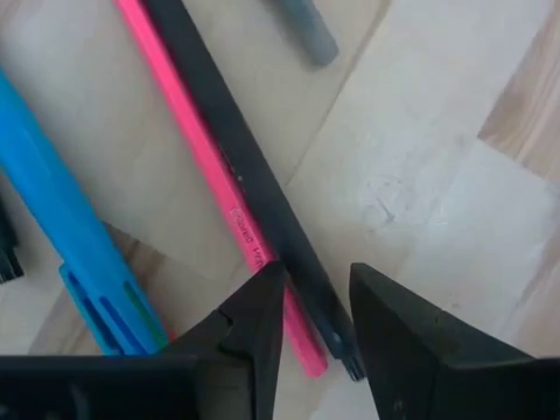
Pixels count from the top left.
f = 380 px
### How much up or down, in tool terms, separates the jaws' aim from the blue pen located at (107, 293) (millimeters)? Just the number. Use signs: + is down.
3

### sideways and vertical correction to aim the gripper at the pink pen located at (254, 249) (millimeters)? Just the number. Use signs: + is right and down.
(-18, -7)

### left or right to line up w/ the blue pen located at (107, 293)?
left

